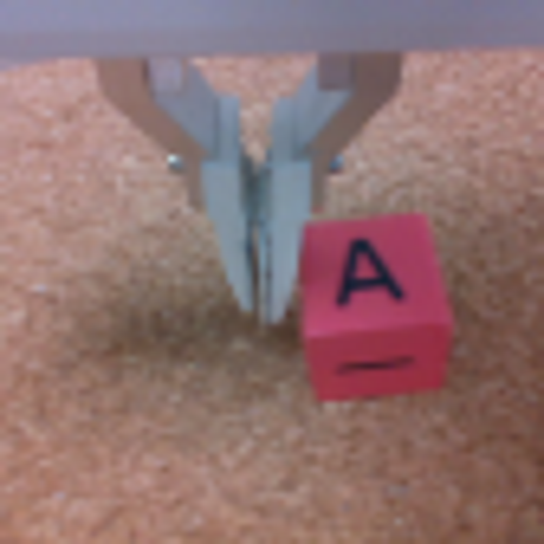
Q1. Along the viewing direction, how far away is pixel (x=119, y=281)?
A) 0.45 m
B) 0.22 m
C) 0.11 m
D) 0.05 m
A1. B

Q2. Is pixel (x=456, y=132) further back in the scene than pixel (x=42, y=113)?
A) Yes
B) No
A2. B

Q3. Looking at this photo, what's the depth of pixel (x=87, y=469)?
A) 0.35 m
B) 0.18 m
A3. B

Q4. From the camera, how far is pixel (x=327, y=365)?
A) 0.17 m
B) 0.28 m
A4. A

